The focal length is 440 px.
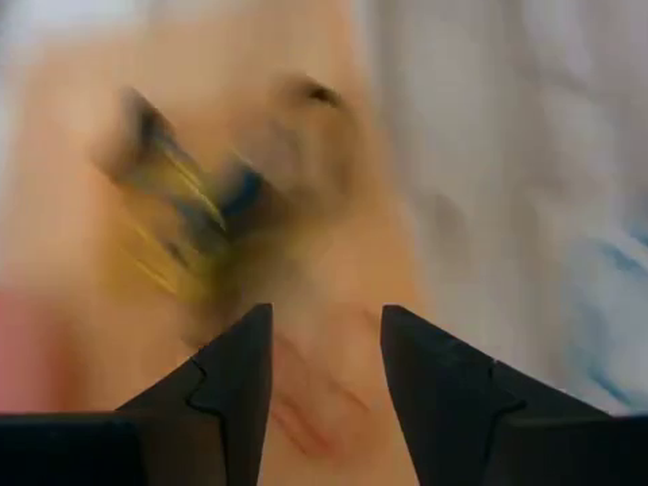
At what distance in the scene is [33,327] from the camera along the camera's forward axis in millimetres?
214

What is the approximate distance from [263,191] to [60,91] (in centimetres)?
18.9

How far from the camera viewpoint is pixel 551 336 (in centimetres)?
22.6

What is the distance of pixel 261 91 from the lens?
0.965ft

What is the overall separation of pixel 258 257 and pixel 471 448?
19.5 centimetres

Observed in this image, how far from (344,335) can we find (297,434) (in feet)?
0.179

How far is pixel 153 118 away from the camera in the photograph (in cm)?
27.8

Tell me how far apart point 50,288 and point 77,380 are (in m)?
0.063

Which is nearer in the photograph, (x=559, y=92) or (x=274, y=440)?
(x=274, y=440)

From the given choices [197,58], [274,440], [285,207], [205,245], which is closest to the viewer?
[274,440]

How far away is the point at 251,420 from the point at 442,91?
0.853 feet

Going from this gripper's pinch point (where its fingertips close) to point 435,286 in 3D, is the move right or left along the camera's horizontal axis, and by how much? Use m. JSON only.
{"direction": "right", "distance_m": 0.058}

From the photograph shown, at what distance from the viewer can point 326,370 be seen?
0.226 meters

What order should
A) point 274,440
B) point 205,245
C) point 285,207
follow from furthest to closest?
point 285,207 > point 205,245 > point 274,440

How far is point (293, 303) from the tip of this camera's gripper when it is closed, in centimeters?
13.2

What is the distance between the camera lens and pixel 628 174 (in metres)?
0.255

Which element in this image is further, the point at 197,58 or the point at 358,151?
the point at 197,58

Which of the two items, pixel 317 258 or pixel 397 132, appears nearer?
pixel 317 258

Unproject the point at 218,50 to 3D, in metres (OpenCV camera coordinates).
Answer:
(-0.077, -0.138, 0.309)

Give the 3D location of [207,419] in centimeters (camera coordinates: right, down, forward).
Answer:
(-1.5, 2.2, 5.4)

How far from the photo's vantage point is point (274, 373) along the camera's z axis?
22.6cm

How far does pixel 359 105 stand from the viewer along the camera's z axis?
28.4 centimetres

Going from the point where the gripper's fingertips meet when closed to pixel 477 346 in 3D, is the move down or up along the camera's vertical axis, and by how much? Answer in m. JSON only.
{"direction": "down", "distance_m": 0.032}

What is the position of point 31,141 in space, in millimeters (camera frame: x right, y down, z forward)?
(-209, -73, 295)

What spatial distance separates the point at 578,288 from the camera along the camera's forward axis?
0.234 meters

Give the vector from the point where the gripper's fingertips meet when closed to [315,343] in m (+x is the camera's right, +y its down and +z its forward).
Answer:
(-0.006, 0.033, 0.122)

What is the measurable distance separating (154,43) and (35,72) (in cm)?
9.7
